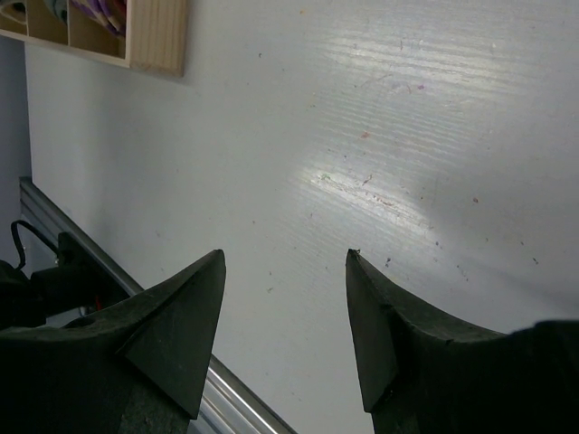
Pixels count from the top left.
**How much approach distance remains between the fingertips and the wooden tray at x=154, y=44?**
20.4 centimeters

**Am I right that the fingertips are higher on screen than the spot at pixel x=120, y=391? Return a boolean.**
True

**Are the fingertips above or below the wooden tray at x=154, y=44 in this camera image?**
Below

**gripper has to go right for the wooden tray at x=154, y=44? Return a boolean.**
False

